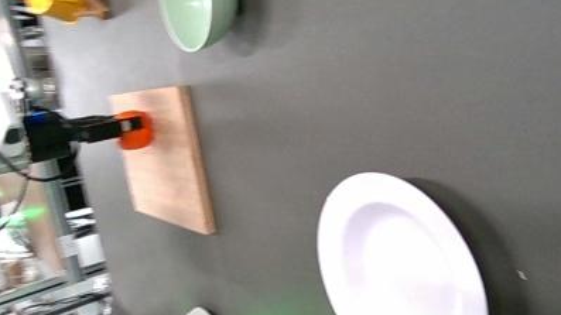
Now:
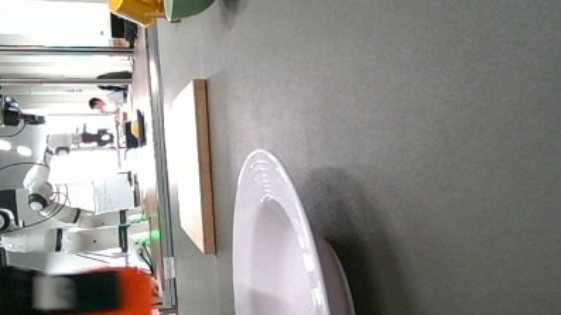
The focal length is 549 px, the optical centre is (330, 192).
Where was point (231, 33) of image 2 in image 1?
[246, 59]
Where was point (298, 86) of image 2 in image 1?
[374, 122]
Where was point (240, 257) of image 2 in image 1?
[329, 240]
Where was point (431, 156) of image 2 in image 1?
[526, 181]
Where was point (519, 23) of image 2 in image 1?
out of view
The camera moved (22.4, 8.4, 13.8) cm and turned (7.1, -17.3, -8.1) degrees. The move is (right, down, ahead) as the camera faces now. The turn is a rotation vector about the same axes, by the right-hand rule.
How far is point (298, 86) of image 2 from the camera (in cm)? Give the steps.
In image 1: (374, 122)
Lens distortion: small
Corrected for the turn = (374, 122) rotated by (-7.1, 17.3, 8.1) degrees = (555, 208)
Disparity in x = 555 - 298 = 257 px
Pixels from centre = 555 - 330 = 225 px
Depth = (focal length * move right - pixels from centre * move ahead) / disparity = (549 * 22.4 - 225 * 13.8) / 257 = (12297.6 - 3105) / 257 = 9192.6 / 257 = 35.8 cm
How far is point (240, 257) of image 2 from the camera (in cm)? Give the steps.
In image 1: (329, 240)
Lens distortion: small
Corrected for the turn = (329, 240) rotated by (-7.1, 17.3, 8.1) degrees = (489, 325)
Disparity in x = 489 - 240 = 249 px
Pixels from centre = 489 - 330 = 159 px
Depth = (focal length * move right - pixels from centre * move ahead) / disparity = (549 * 22.4 - 159 * 13.8) / 249 = (12297.6 - 2194.2) / 249 = 10103.4 / 249 = 40.6 cm
